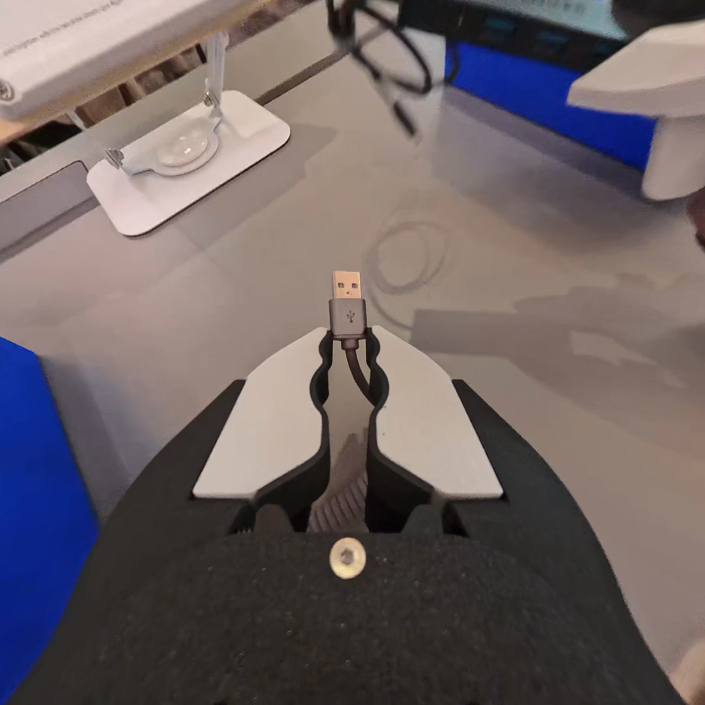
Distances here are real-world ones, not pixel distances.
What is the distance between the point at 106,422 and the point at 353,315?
23.0cm

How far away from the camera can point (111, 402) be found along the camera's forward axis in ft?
0.775

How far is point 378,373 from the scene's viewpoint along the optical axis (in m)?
0.098

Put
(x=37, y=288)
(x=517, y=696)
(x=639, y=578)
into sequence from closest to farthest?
(x=517, y=696) < (x=639, y=578) < (x=37, y=288)

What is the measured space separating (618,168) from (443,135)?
162mm

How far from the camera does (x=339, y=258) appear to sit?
26.5cm

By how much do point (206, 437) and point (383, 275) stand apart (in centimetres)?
20.6

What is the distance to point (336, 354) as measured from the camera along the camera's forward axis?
0.227 m

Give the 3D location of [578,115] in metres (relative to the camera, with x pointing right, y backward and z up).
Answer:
(0.202, -0.265, 0.213)

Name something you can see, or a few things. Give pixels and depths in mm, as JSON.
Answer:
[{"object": "black hub", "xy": [496, 22], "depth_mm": 107}]

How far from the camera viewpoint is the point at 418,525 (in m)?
0.056

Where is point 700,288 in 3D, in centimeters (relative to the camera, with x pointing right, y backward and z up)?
(24.6, -20.9, 4.5)

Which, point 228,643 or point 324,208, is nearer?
point 228,643

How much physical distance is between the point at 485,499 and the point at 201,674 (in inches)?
2.12

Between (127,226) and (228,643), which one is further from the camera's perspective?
(127,226)

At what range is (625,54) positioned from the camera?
10.1 centimetres

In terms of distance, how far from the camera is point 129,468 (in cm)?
21.2

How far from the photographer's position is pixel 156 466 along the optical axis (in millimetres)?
68
